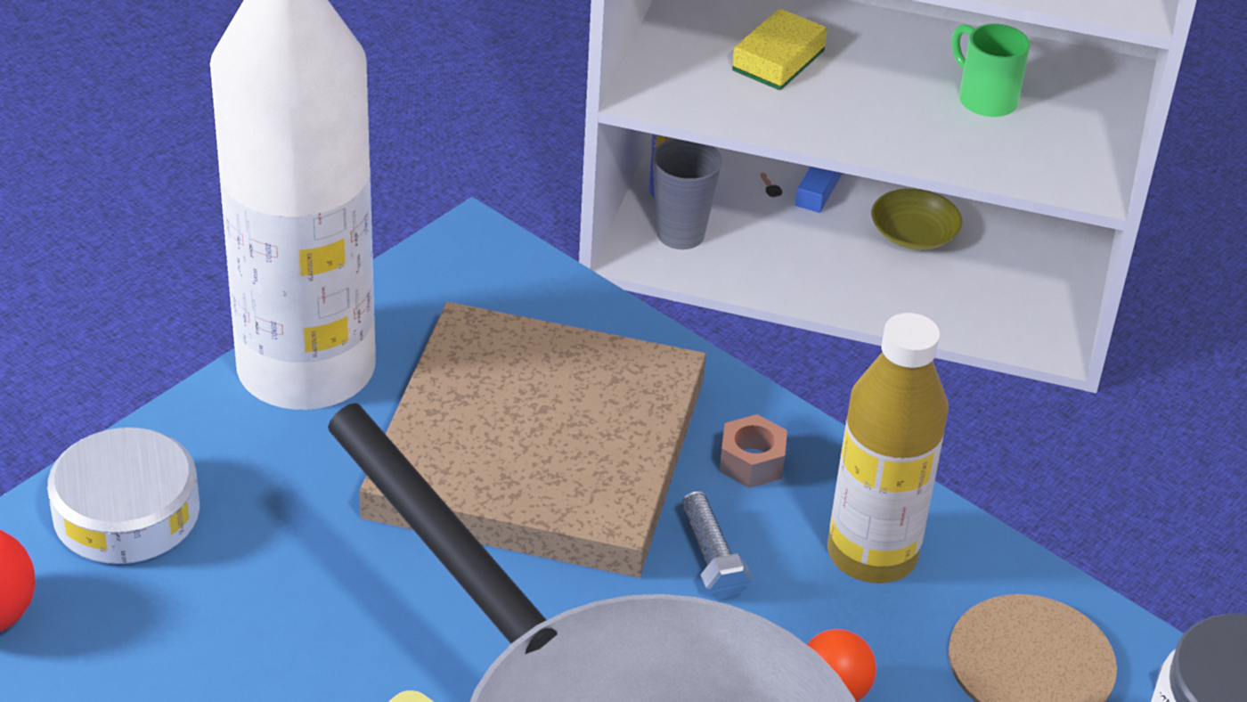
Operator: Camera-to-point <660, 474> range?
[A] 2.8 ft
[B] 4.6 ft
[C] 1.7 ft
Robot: B
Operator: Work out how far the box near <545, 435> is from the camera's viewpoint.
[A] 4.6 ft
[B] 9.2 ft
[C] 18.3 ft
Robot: A
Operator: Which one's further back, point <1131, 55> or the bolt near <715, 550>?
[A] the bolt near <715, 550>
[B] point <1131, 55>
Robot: B
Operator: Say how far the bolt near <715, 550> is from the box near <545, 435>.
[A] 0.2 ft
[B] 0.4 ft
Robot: B
